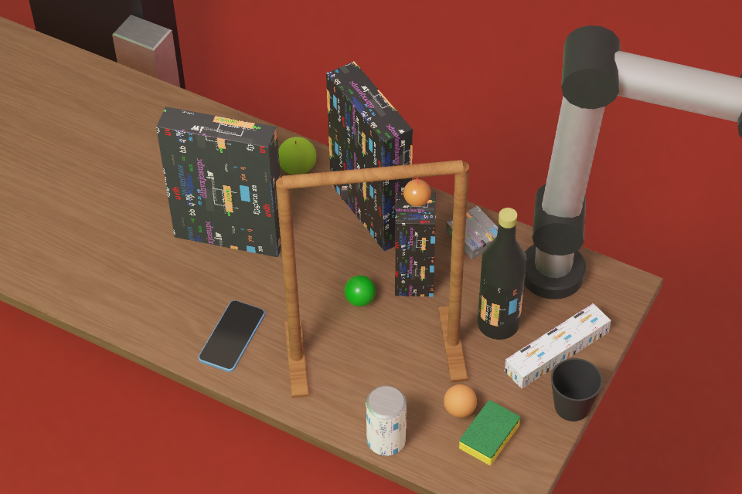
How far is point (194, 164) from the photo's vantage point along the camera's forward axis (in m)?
2.817

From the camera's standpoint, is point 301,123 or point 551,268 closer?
point 551,268

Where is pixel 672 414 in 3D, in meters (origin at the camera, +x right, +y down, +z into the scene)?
(0.718, 0.398, 3.801)

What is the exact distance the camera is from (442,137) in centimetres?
437.1

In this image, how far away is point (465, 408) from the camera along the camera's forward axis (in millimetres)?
2704

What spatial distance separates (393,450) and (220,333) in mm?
395

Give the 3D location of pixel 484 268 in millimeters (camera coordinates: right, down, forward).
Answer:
(193, 36, 2720)

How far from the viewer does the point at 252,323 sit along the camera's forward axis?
286.2cm

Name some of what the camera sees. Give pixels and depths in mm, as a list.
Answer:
- ball [460, 400]: 2701 mm

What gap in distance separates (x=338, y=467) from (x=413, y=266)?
1.012 meters

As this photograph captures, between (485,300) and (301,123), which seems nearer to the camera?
(485,300)

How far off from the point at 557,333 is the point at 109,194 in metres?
0.906

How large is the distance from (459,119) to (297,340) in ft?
5.815

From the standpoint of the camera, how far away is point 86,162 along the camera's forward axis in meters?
3.120

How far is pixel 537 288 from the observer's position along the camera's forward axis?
2885 mm

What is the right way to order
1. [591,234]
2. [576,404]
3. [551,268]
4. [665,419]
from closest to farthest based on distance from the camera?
1. [576,404]
2. [551,268]
3. [665,419]
4. [591,234]

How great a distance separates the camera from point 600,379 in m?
2.688

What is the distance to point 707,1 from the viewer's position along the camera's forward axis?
4704 mm
